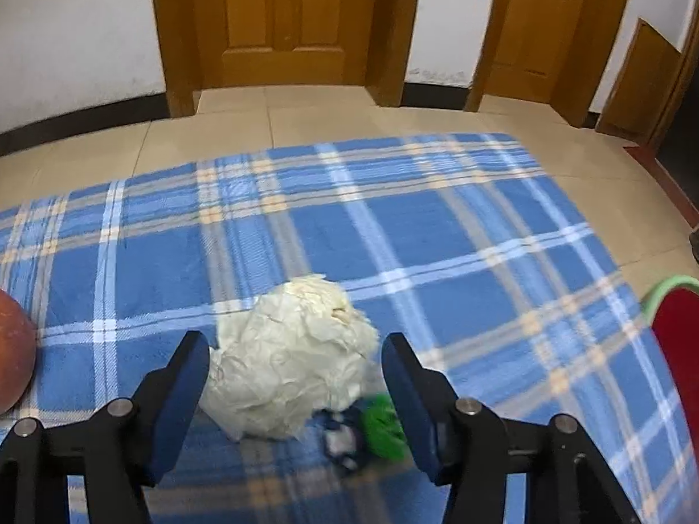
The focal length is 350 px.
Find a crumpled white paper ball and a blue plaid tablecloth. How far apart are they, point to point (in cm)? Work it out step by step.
Crumpled white paper ball: pixel (291, 355), depth ≈ 10.7 cm
Blue plaid tablecloth: pixel (446, 236), depth ≈ 19.6 cm
Gap in the image plane ≈ 9.9 cm
Depth gap = 19.6 - 10.7 = 8.9 cm
Total distance = sqrt(gap in the image plane^2 + depth gap^2) = sqrt(9.9^2 + 8.9^2) = 13.3 cm
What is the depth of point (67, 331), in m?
0.152
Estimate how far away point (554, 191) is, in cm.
22.8
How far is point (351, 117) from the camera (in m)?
1.352
